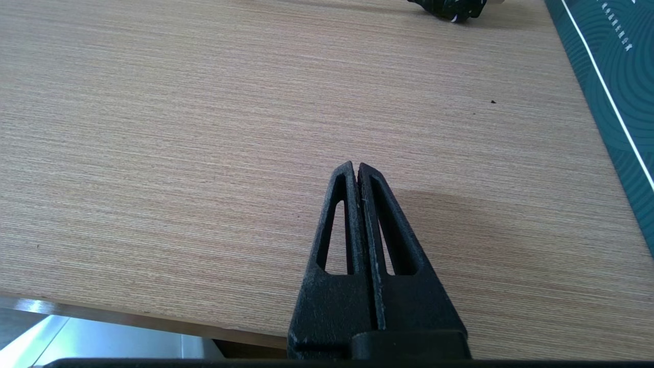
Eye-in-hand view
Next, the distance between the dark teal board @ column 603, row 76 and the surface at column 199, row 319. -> It's about 0.220 metres.
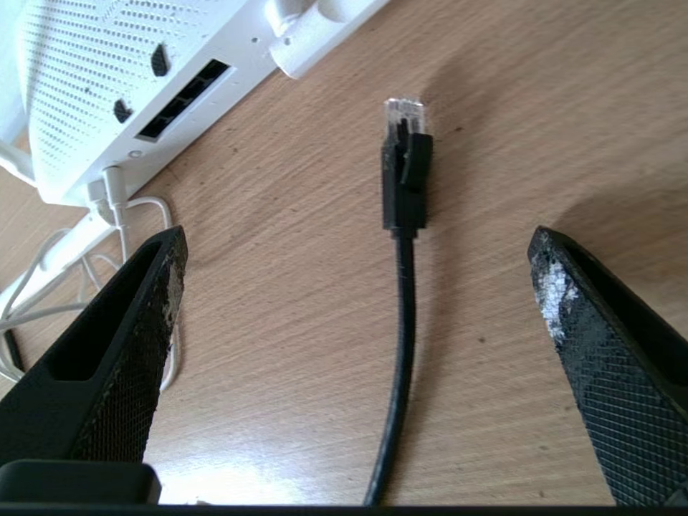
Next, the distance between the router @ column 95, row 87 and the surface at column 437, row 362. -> It's about 0.178 metres.
